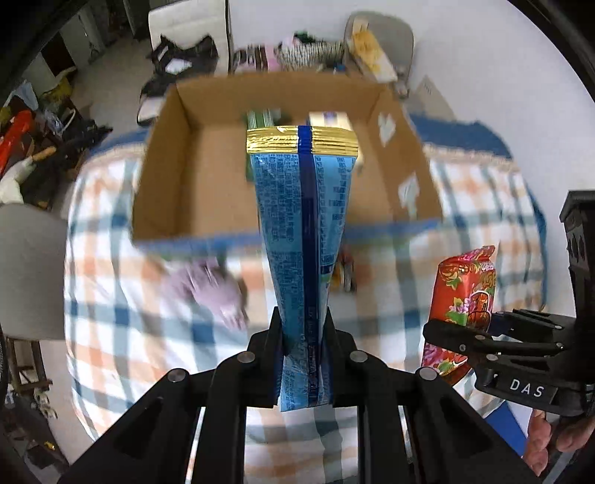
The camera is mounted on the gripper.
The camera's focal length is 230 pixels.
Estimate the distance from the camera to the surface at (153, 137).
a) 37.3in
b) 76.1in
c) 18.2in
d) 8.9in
d) 8.9in
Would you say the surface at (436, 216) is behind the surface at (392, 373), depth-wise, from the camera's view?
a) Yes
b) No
a) Yes
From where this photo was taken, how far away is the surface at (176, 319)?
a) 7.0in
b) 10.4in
b) 10.4in
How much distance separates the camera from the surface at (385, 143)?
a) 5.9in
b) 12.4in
b) 12.4in
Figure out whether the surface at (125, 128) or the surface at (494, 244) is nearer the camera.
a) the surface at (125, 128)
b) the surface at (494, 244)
b) the surface at (494, 244)
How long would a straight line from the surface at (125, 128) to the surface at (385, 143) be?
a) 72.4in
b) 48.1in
a) 72.4in
